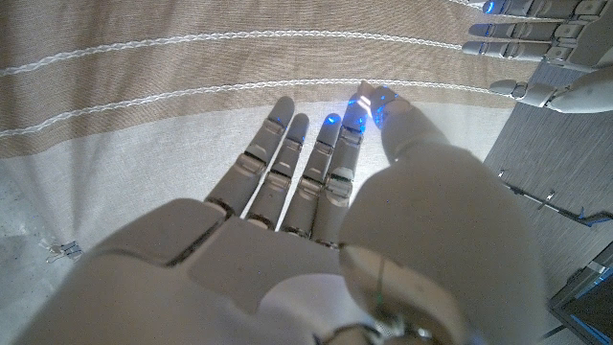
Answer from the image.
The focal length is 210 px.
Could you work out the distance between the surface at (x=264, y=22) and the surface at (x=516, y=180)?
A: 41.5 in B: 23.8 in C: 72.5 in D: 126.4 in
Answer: C
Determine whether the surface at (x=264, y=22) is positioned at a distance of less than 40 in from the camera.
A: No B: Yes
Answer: B
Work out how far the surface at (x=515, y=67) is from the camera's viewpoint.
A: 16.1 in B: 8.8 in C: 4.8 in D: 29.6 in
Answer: D
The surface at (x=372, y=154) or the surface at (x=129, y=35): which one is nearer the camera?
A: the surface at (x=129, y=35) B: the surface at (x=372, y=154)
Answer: A
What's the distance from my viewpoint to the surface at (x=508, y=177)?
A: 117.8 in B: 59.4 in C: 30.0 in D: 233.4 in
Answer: B
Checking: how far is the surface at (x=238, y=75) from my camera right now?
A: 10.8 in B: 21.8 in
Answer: B
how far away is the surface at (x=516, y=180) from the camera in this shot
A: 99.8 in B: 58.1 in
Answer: B
